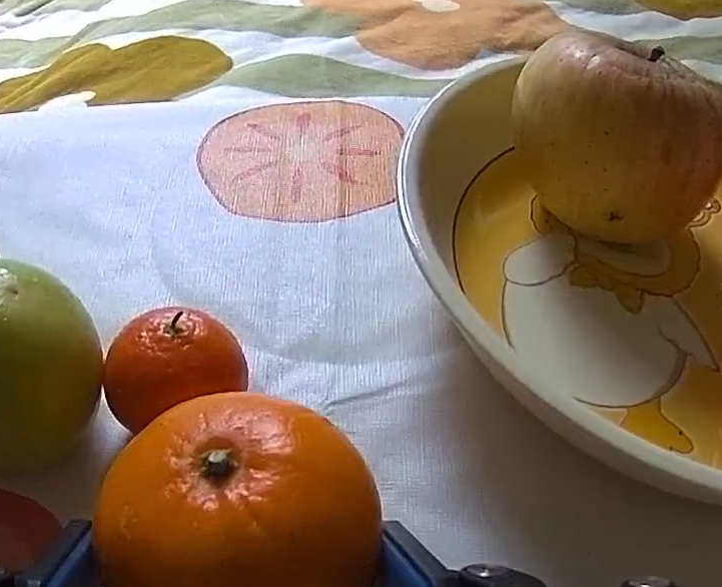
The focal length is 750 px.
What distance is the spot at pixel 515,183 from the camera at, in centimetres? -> 26.5 cm
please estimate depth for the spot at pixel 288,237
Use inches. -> 9.8 in
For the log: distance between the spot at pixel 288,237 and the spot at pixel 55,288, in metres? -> 0.094 m
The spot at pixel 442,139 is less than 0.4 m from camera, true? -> Yes
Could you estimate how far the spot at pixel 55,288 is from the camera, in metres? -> 0.172 m
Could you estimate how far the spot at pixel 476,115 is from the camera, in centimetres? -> 26.1 cm
